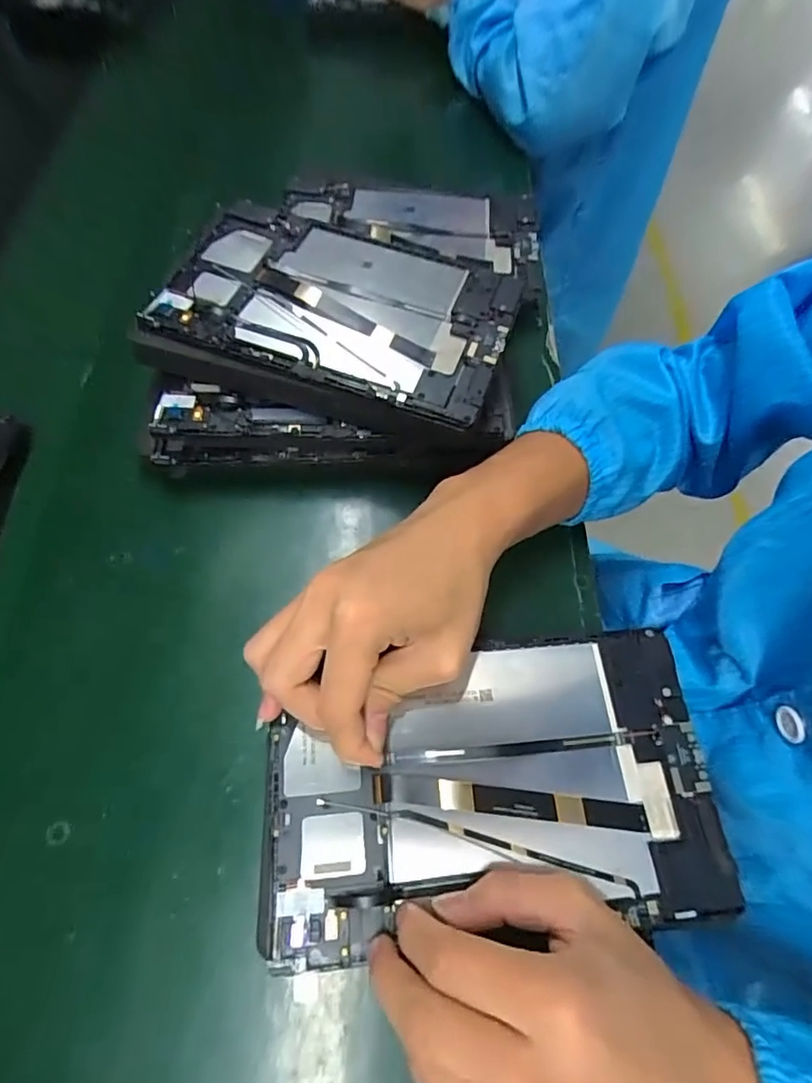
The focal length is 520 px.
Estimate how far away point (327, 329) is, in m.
0.37
